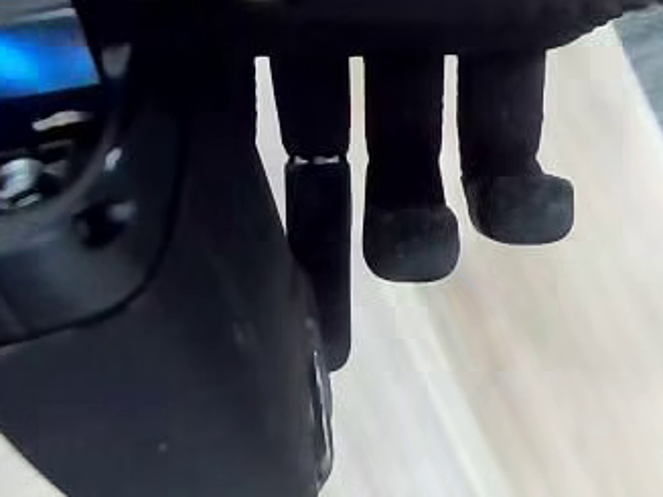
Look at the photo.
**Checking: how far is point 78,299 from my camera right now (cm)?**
4.9cm.

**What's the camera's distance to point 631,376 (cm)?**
61.9cm.

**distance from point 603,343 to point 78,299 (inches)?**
25.5in.

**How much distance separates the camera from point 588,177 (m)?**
0.588m.

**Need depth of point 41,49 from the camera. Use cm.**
4.8cm.

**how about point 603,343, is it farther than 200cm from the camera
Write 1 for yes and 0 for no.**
0

